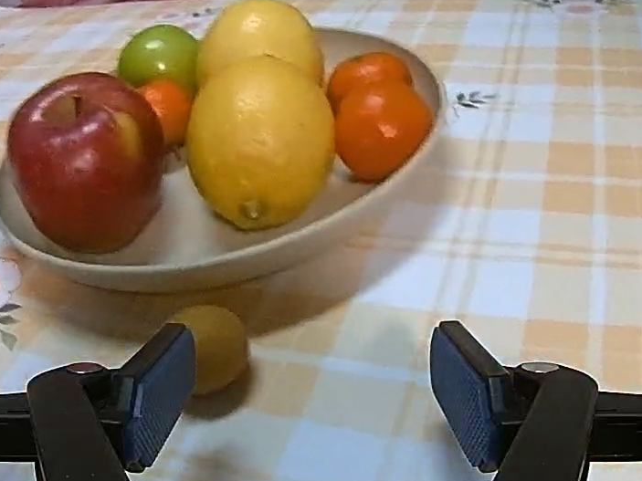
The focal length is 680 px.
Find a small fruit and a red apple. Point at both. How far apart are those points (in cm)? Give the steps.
Small fruit: pixel (260, 133), depth ≈ 22.2 cm
Red apple: pixel (88, 150), depth ≈ 22.3 cm
Offset in the image plane ≈ 5.9 cm
Depth offset = 22.3 - 22.2 = 0.1 cm
Straight-line distance = √(offset in the image plane² + depth offset²) = √(5.9² + 0.1²) = 5.9 cm
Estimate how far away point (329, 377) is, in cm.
19.0
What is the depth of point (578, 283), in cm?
20.3
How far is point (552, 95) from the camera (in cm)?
30.7
